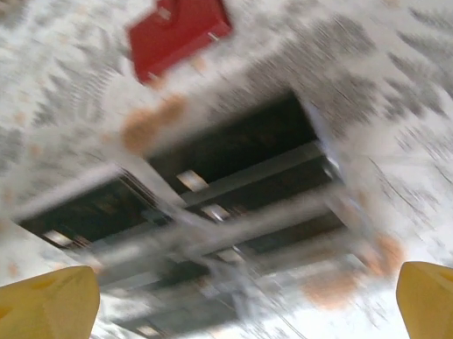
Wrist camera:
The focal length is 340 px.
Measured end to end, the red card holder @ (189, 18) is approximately 10.5 cm.
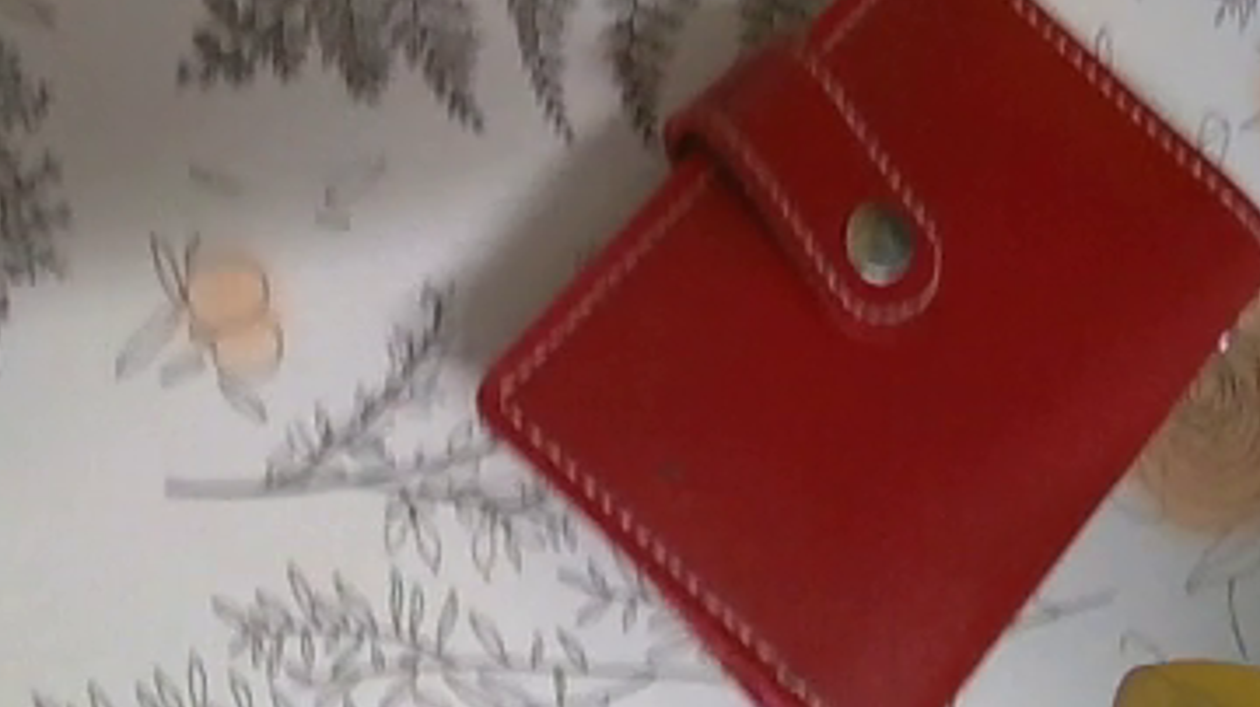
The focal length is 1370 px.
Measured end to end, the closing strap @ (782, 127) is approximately 4.0 cm.
